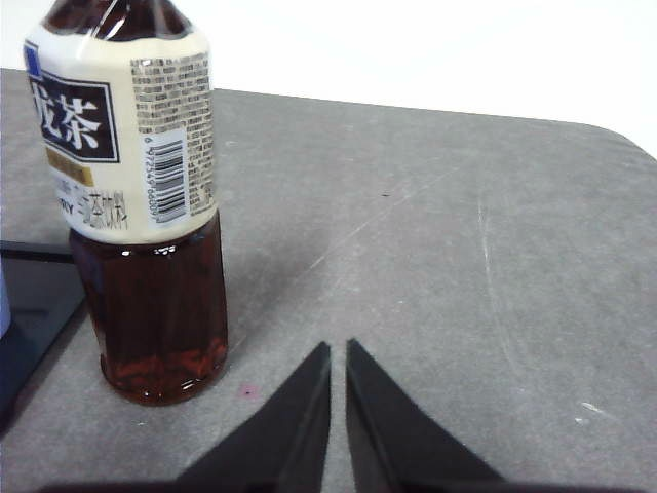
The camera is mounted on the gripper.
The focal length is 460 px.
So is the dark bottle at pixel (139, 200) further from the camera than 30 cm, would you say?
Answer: no
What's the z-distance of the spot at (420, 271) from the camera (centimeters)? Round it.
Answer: 35 cm
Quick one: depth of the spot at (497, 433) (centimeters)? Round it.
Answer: 24 cm
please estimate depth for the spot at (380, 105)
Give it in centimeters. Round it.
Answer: 69 cm
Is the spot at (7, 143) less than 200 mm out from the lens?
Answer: no
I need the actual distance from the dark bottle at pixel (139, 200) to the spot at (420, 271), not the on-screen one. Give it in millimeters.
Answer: 229 mm
